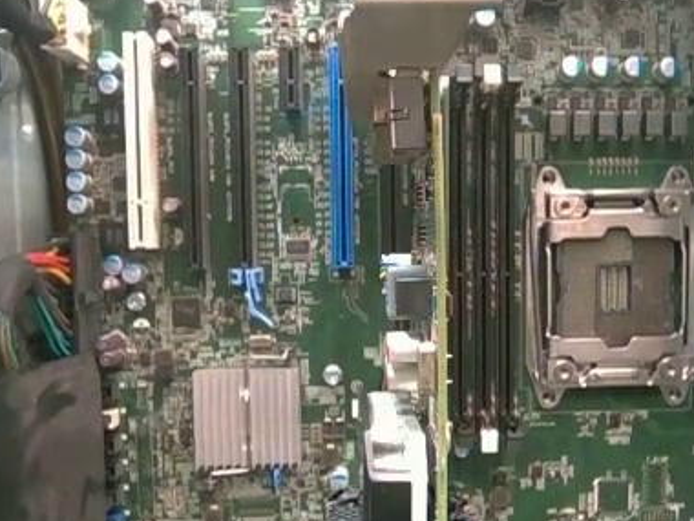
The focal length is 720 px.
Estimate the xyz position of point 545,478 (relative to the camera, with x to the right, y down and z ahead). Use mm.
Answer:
(87, 95, 307)

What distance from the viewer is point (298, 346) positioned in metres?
0.306

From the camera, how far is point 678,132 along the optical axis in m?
0.301

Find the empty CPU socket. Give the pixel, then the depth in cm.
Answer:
[612, 286], 30.4 cm

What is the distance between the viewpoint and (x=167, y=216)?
0.995 ft

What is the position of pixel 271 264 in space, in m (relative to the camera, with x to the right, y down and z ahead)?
(-0.032, 0.002, 0.306)

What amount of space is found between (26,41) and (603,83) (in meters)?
0.230

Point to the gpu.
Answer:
[406,478]

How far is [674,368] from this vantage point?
303 millimetres

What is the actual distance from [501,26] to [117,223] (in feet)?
0.591

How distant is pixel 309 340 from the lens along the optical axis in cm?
30.6

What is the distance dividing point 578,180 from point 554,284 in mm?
45

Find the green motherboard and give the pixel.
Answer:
(640, 498)

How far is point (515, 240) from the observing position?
0.304 metres

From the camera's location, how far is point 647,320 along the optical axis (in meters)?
0.304

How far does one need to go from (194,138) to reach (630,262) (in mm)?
191

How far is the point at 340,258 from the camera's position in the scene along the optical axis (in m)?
0.300
